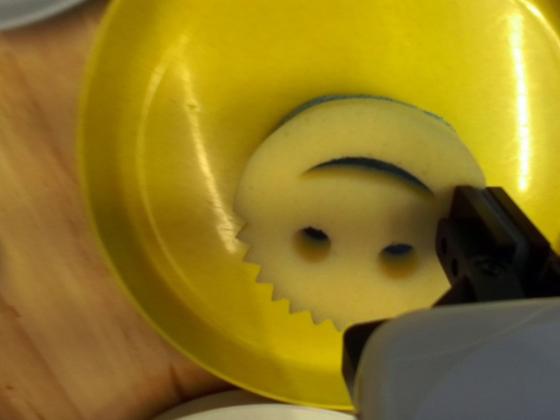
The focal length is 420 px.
Between the yellow plate located at [195, 100] and pixel [174, 387], which is further from where the shot was taken?
pixel [174, 387]
At what distance from the camera does pixel [24, 383] appear? A rough figure will do.
approx. 26 cm
Pixel [32, 346] and pixel [404, 278]: which of them is farther from the lens?
pixel [32, 346]
How far off is pixel [209, 261] from whoever took this picture? A rough figure will do.
approx. 22 cm
How far apart are pixel [32, 346] and pixel [404, 278] in real space, point to point? A rough figure will do.
approx. 22 cm
Could you work out the distance between the yellow plate located at [195, 100] and pixel [106, 243]? A rough figure will do.
approx. 8 cm
Please tell me the depth of pixel [106, 243] as seen from the camera. A rough figure will do.
approx. 20 cm
How far away from the viewer does pixel [296, 307] sit? A rough figure will do.
approx. 18 cm
